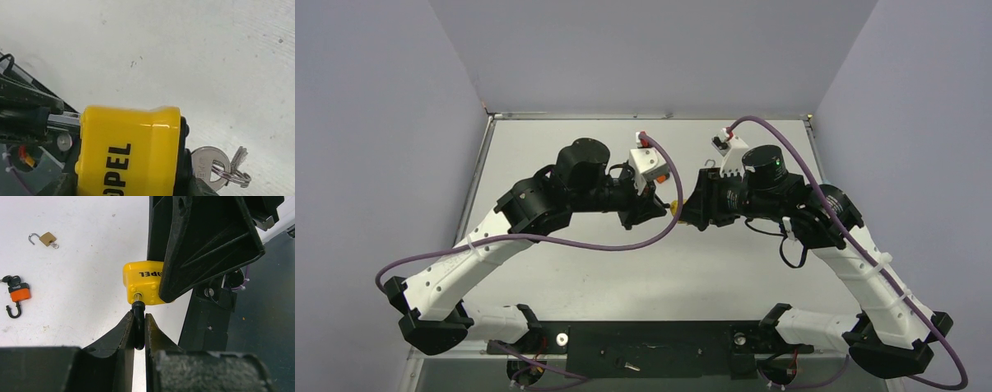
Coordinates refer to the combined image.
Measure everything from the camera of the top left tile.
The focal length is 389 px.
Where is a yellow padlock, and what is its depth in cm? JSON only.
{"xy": [127, 172], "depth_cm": 13.3}
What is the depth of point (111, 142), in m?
0.132
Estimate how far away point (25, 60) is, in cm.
66.0
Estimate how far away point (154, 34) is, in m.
0.528
